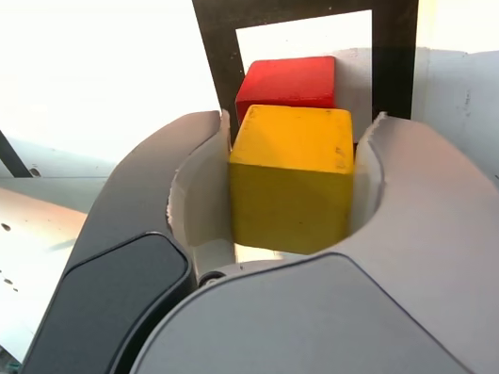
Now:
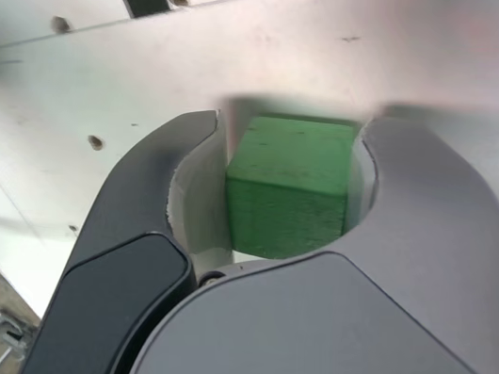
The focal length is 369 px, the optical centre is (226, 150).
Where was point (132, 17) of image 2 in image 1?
[11, 176]
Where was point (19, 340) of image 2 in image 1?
out of view
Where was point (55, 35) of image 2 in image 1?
out of view
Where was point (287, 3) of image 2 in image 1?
[82, 181]
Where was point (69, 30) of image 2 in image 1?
out of view
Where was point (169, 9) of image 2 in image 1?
[29, 176]
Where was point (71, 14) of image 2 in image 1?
out of view
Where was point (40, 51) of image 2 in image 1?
out of view
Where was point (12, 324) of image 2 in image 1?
out of view
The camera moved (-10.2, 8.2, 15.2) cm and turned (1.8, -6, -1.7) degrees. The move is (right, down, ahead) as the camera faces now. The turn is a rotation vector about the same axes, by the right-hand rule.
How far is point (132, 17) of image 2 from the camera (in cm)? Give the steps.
Same point in image 1: (11, 176)
Lens distortion: small
Corrected for the turn = (11, 176) rotated by (-1.8, 6, 1.7) degrees = (59, 180)
Shift in y = 180 − 17 = 163 px
Pixels from centre = 180 − 150 = 30 px
Depth = (focal length × move down − pixels from centre × move ahead) ÷ shift = (369 × 8.2 − 30 × 15.2) ÷ 163 = (3025.8 − 456) ÷ 163 = 2569.8 ÷ 163 = 15.8 cm
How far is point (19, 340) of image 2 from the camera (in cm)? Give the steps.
Same point in image 1: out of view, so can't triangulate
Depth by eye ≈ 259.3 cm
